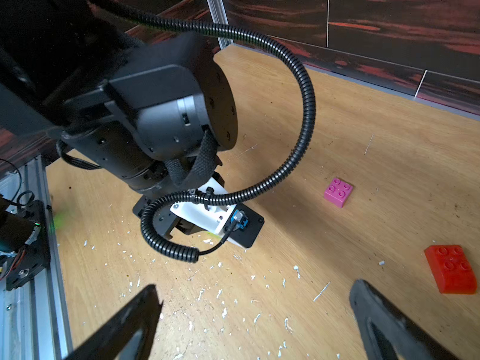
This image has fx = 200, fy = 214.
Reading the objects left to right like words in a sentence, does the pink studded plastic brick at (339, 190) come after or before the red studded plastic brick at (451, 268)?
before

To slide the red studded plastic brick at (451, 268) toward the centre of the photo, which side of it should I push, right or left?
right

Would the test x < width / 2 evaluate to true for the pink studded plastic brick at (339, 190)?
no

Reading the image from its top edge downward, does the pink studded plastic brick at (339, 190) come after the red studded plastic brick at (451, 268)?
no

